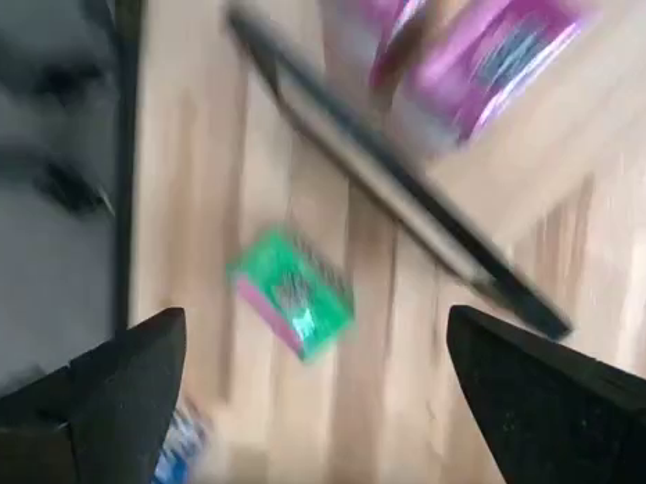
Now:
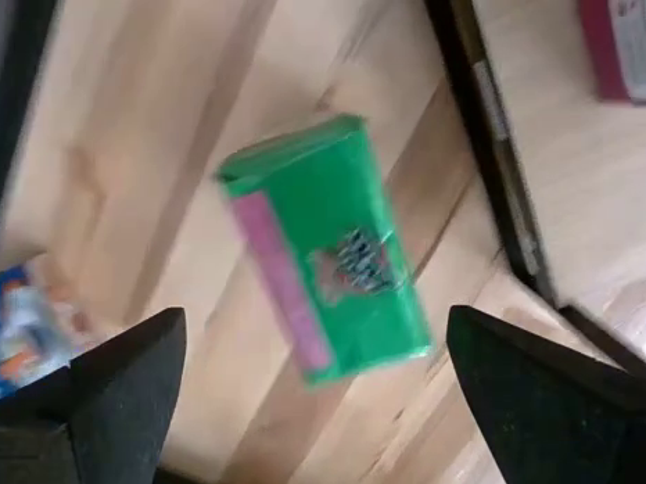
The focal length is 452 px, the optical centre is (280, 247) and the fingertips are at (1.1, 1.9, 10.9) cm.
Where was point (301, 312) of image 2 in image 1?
[289, 332]
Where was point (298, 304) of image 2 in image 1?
[286, 329]
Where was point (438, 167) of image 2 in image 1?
[371, 230]
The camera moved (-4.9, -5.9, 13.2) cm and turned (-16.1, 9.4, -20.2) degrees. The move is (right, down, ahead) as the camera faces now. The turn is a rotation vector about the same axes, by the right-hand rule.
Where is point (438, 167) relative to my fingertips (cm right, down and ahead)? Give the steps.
Match in image 1: (371, 230)
Lens distortion: small
Corrected for the turn = (371, 230) rotated by (16.1, -9.4, 20.2) degrees = (322, 123)
Parallax in x = 322 - 438 = -116 px
Pixels from centre = 322 - 280 = 42 px
Depth = (focal length * move right - pixels from centre * move ahead) / parallax = (452 * (-4.9) - 42 * 13.2) / (-116) = (-2214.8 - 554.4) / (-116) = -2769.2 / (-116) = 23.9 cm
Right of the camera = (x - centre x) * depth / focal length = (438 - 280) * 23.9 / 452 = 8.4 cm
Down from the camera = (y - centre y) * depth / focal length = (167 - 247) * 23.9 / 452 = -4.2 cm
Offset = (right, down, depth) - fingertips = (8.4, -4.2, 23.9) - (1.1, 1.9, 10.9) = (7.3, -6.1, 13.0) cm
Between the fingers? no
